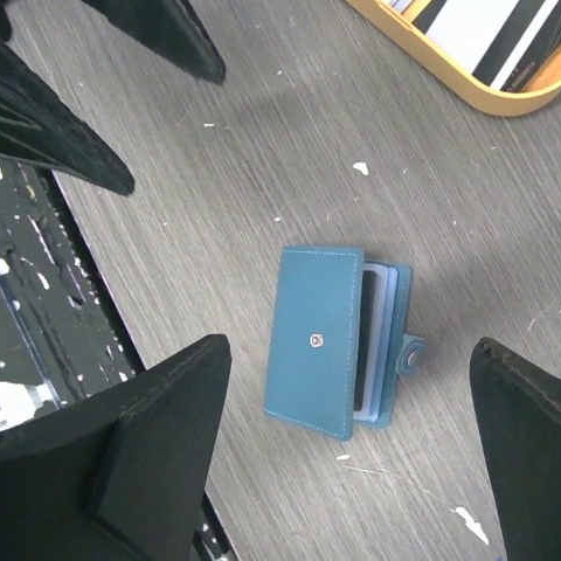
[request] Which way must you shift to be aligned with the black strip near (512, 26): left or right?
[reply] Right.
[request] If you want to line up with the white fleck near (459, 511), is it a left or a right move?
[reply] Right.
[request] how far forward must the claw go to be level with the card holder near (312, 371)
Give it in centimetres.
[reply] Approximately 6.3 cm.
[request] How far ahead along the tool axis is the white fleck near (459, 511) from the TCP? Give it in centimetres.
[reply] Approximately 1.2 cm.
[request] Tell me whether the jaws would still fall short of the black strip near (512, 26) once pushed 9 cm along their axis. True or false?
[reply] True.
[request] Should the hand be moved left or right to match up with the card holder near (312, 371)?
[reply] Left.
